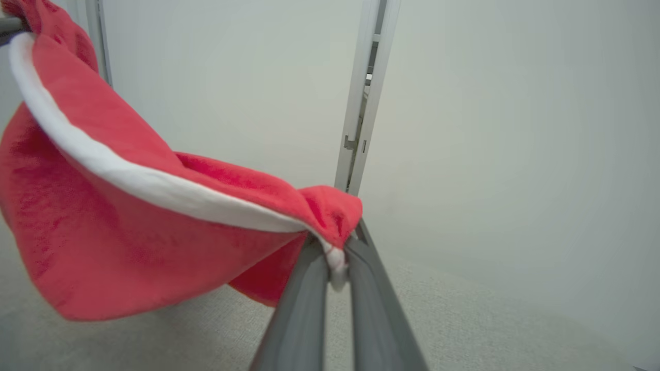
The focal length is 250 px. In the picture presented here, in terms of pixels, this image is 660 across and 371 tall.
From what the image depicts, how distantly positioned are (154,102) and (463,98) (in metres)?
1.025

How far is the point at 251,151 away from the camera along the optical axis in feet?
2.765

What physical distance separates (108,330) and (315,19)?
0.721m

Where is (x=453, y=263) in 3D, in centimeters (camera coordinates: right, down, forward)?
(35.1, 22.4, 71.8)

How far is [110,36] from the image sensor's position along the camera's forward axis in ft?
2.975

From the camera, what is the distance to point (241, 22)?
715 millimetres

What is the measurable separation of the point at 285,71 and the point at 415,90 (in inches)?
14.09

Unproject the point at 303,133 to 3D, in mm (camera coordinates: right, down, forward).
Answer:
(-78, -154, 757)

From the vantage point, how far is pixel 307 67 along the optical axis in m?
0.689

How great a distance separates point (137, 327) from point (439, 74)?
695mm

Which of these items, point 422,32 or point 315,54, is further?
point 315,54

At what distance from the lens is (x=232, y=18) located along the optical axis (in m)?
0.720

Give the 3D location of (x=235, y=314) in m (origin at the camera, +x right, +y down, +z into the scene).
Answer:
(-0.110, 0.152, 0.294)

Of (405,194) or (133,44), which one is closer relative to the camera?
(405,194)

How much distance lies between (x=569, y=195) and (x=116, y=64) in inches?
58.88

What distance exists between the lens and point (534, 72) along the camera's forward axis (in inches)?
20.49

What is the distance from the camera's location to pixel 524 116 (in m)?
0.552

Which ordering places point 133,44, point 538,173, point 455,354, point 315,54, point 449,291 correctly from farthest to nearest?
point 133,44, point 315,54, point 538,173, point 449,291, point 455,354

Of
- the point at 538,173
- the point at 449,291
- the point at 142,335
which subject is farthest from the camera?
the point at 538,173

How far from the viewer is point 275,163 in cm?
82.6

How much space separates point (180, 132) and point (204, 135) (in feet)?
0.385

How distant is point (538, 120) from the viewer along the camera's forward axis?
21.47 inches

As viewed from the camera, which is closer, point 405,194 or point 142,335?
point 142,335
